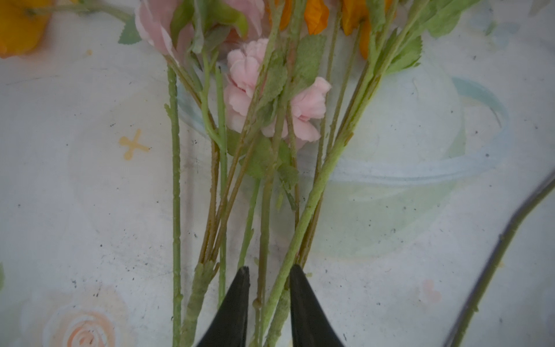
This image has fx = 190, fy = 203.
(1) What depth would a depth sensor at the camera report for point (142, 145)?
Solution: That's 15.1 cm.
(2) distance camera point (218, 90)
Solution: 11.9 cm.
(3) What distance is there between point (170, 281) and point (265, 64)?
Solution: I get 15.4 cm.
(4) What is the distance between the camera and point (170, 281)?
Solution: 14.2 cm.
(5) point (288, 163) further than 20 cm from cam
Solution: No
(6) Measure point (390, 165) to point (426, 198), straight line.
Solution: I get 3.7 cm.
